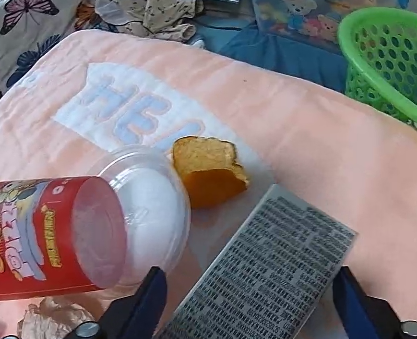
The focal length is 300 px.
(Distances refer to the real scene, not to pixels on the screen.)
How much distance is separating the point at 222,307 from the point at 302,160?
12.9 centimetres

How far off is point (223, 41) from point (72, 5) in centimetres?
55.3

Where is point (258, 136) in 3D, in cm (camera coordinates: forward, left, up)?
(21.2, -3.6, 2.4)

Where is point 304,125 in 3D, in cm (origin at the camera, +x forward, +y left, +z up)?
(20.9, -7.0, 3.3)

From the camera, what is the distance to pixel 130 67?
0.980 feet

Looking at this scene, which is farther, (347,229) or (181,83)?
(181,83)

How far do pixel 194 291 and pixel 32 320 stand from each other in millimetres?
98

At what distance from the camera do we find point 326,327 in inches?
5.26

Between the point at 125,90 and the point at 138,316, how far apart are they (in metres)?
0.239

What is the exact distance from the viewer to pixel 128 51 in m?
0.319

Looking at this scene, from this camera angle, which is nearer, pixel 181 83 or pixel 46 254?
pixel 46 254

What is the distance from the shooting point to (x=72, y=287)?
0.118 metres

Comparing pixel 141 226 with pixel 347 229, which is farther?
pixel 141 226

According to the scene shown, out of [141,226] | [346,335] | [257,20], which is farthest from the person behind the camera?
[257,20]

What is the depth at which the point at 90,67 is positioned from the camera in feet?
1.050

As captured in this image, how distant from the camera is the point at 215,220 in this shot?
18.3 centimetres

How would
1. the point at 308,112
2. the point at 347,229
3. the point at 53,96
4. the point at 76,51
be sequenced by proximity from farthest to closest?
the point at 76,51, the point at 53,96, the point at 308,112, the point at 347,229

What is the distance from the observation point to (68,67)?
33.5cm

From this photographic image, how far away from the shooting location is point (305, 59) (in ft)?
2.310

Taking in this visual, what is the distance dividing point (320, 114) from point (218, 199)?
0.104 metres

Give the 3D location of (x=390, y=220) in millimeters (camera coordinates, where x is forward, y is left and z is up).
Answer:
(157, -113, -30)

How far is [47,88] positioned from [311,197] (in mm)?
323

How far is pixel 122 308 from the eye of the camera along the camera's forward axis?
0.268 feet
